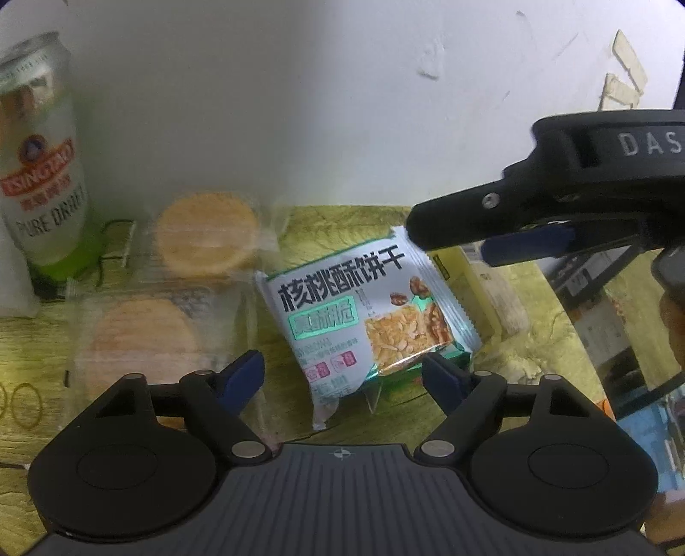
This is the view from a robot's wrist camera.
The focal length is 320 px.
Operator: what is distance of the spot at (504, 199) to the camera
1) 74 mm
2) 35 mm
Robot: 1)
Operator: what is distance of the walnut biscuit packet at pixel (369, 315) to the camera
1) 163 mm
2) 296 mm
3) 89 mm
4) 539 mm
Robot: 1)
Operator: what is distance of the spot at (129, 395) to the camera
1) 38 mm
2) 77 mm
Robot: 2)
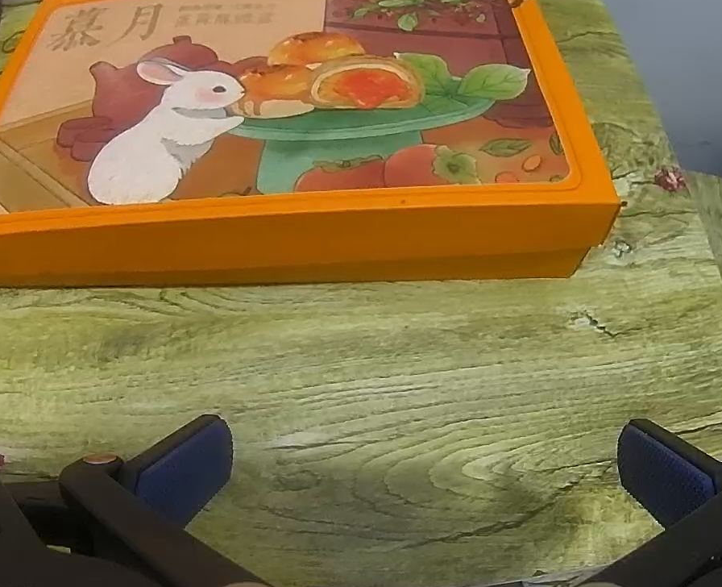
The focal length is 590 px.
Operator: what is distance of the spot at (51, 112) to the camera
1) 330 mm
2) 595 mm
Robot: 1)
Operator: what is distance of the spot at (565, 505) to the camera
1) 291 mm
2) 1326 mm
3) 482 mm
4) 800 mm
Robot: 1)
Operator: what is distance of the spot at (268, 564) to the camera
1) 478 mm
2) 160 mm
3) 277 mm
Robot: 3)
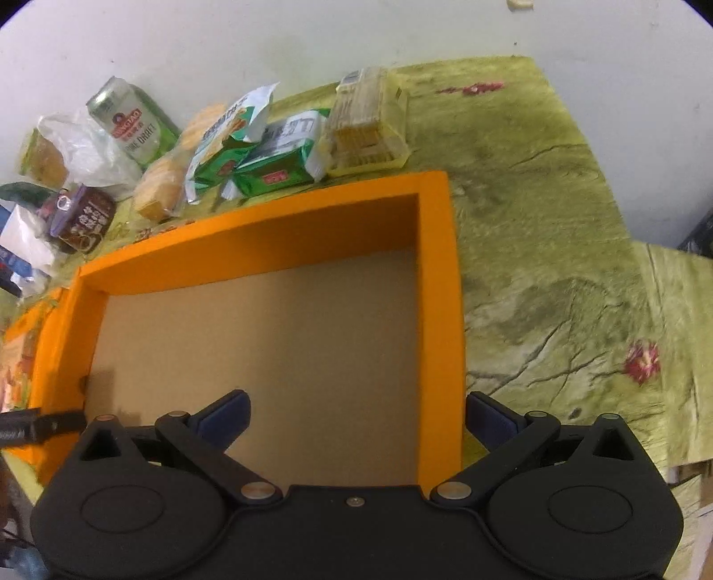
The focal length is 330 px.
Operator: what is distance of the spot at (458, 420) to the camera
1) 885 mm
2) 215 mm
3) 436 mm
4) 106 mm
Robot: 4)
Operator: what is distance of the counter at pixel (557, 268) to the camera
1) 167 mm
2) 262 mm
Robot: 1)
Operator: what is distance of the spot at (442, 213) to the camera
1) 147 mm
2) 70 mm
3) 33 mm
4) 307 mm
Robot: 1)
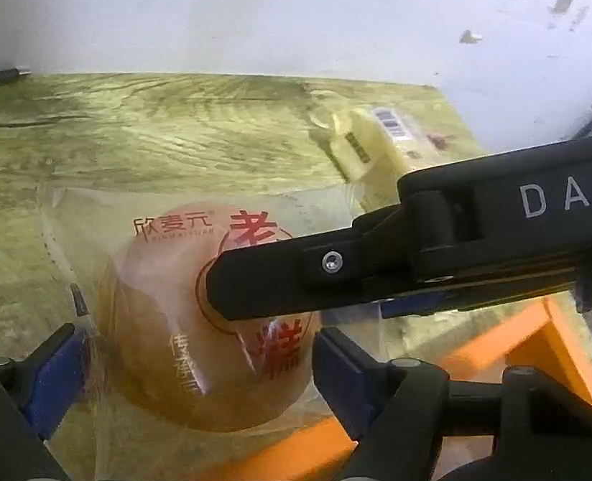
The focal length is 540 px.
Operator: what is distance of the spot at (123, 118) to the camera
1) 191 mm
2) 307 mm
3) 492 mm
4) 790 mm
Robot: 2)
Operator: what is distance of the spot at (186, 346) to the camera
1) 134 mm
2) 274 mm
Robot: 1)
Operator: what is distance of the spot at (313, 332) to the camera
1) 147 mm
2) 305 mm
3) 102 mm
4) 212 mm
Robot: 1)
